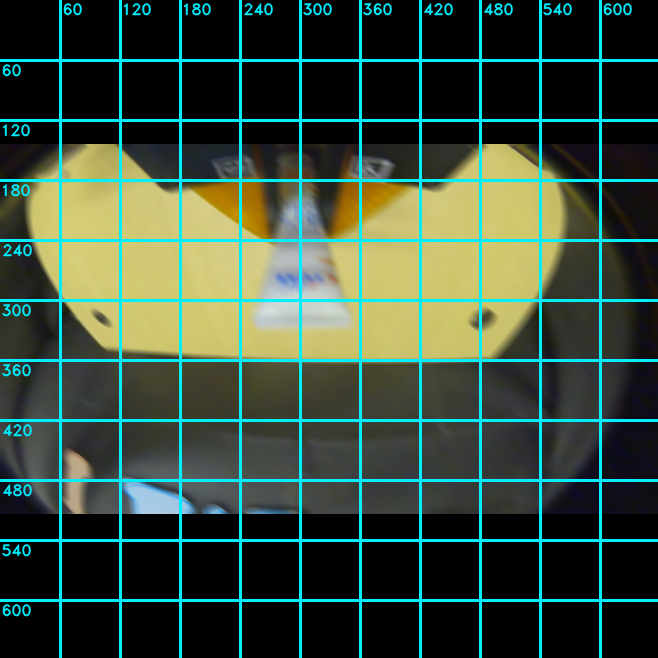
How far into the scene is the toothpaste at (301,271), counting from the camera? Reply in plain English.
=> From the viewpoint of this photo, the toothpaste at (301,271) is 3.4in away.
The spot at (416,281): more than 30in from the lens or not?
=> no
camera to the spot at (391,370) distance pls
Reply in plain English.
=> The spot at (391,370) lies at roughly 19.6in from the camera.
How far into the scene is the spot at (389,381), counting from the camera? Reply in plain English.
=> Measured from the camera, the spot at (389,381) is 18.9in away.
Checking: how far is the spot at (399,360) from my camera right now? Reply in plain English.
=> The scene depth at the spot at (399,360) is 19.5in.
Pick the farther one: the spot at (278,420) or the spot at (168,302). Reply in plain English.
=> Of the spot at (278,420) and the spot at (168,302), the one with the larger depth is the spot at (278,420).
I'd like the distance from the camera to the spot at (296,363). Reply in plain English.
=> Measured from the camera, the spot at (296,363) is 19.0in away.
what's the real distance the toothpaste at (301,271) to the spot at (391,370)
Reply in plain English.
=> Taking depth into account, the toothpaste at (301,271) and the spot at (391,370) are 18.2in apart.
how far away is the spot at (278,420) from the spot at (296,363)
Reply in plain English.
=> The distance of the spot at (296,363) from the spot at (278,420) is about 5.9in.
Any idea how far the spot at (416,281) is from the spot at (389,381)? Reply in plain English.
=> The segment joining the spot at (416,281) and the spot at (389,381) has a length of 10.8in.
